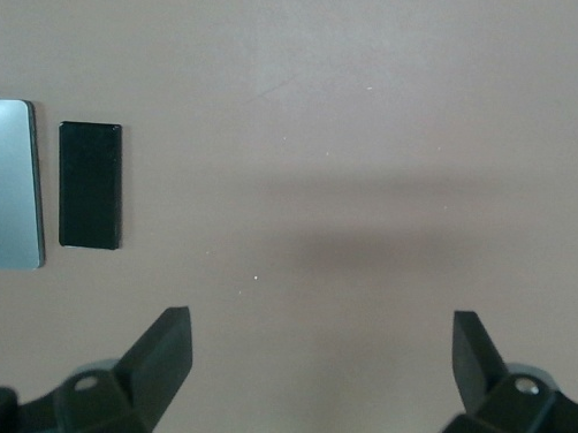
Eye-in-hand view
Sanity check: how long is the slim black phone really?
Approx. 6.0 inches.
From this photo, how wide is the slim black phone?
Approx. 2.9 inches.
